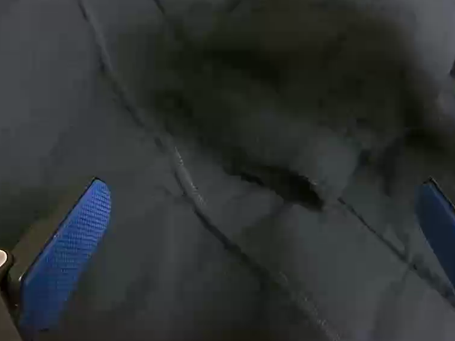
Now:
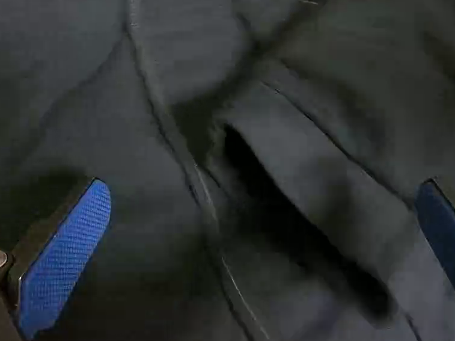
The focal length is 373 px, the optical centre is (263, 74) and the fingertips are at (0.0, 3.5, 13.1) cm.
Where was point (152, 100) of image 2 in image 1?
[130, 107]
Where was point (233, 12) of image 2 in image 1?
[175, 39]
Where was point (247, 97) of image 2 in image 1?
[201, 86]
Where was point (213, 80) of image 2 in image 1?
[171, 84]
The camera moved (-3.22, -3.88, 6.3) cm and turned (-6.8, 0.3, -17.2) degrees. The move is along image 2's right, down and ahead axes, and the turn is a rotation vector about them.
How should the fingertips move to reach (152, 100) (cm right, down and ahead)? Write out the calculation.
In image 1: (130, 107)
Lens distortion: small
Without the rotation = (130, 107) rotated by (6.8, -0.3, 17.2) degrees = (130, 22)
Disparity in y = 22 - 100 = -78 px
Pixels from centre = 22 - 74 = -52 px
Depth = (focal length · move down - pixels from centre · move ahead) / disparity = (373 · (-3.88) - (-52) · 6.3) / (-78) = (-1447.24 - (-327.6)) / (-78) = -1119.64 / (-78) = 14.4 cm
Right of the camera = (x - centre x) · depth / focal length = (152 - 263) · 14.4 / 373 = -4.3 cm
Down from the camera = (y - centre y) · depth / focal length = (100 - 74) · 14.4 / 373 = 1.0 cm
From the fingertips = (right, down, depth) - fingertips = (-4.3, 1.0, 14.4) - (0.0, 3.5, 13.1) = (-4.3, -2.5, 1.3) cm
If I closed now, would that point be between the fingertips? no
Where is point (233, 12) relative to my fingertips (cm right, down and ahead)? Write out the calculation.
In image 1: (175, 39)
Lens distortion: small
Without the rotation = (175, 39) rotated by (6.8, -0.3, 17.2) degrees = (192, -31)
Disparity in y = -31 - 12 = -43 px
Pixels from centre = -31 - 74 = -105 px
Depth = (focal length · move down - pixels from centre · move ahead) / disparity = (373 · (-3.88) - (-105) · 6.3) / (-43) = (-1447.24 - (-661.5)) / (-43) = -785.74 / (-43) = 18.3 cm
Right of the camera = (x - centre x) · depth / focal length = (233 - 263) · 18.3 / 373 = -1.5 cm
Down from the camera = (y - centre y) · depth / focal length = (12 - 74) · 18.3 / 373 = -3.0 cm
From the fingertips = (right, down, depth) - fingertips = (-1.5, -3.0, 18.3) - (0.0, 3.5, 13.1) = (-1.5, -6.5, 5.2) cm
If I closed now, would that point be between the fingertips? no
